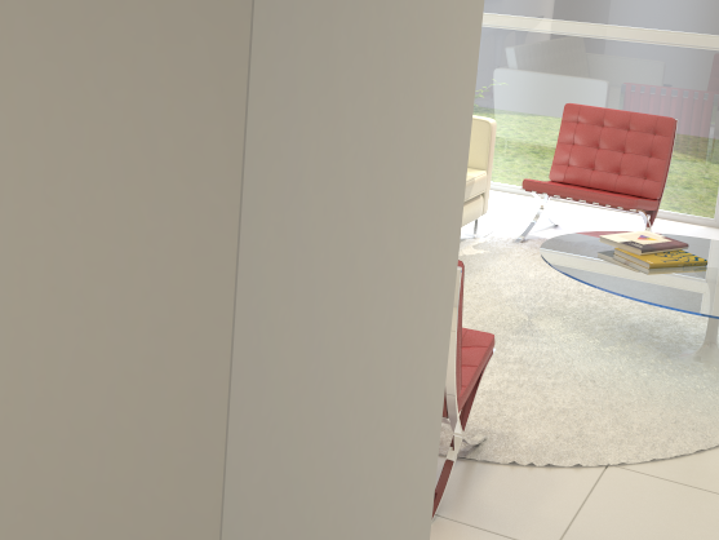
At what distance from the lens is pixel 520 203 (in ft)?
26.5

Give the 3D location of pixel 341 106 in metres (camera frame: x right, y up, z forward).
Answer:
(-0.02, 0.22, 1.55)

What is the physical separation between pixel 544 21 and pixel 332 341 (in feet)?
22.1

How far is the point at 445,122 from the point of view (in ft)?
6.38

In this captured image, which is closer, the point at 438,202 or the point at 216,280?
the point at 216,280

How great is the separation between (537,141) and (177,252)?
23.1 ft

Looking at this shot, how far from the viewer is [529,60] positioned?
8127mm

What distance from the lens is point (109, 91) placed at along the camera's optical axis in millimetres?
1399

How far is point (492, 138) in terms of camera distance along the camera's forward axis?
6.81 m

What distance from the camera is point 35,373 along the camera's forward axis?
1553 mm

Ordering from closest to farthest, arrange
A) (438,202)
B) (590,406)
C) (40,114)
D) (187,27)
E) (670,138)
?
(187,27) < (40,114) < (438,202) < (590,406) < (670,138)

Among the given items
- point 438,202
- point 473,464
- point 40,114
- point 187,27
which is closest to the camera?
point 187,27

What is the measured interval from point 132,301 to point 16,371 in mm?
237

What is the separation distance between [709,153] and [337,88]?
6.69 metres

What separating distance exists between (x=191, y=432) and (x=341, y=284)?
34cm

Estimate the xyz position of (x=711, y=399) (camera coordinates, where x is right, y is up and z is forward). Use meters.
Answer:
(1.42, -0.52, 4.78)

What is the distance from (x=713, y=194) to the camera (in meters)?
7.82

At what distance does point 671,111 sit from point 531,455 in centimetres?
435

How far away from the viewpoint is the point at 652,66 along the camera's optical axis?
778 centimetres

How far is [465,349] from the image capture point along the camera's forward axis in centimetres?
400

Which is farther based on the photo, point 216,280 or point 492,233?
point 492,233

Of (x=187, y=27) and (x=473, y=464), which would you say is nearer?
(x=187, y=27)

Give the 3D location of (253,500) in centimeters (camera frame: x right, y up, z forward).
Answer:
(-14, -30, 154)
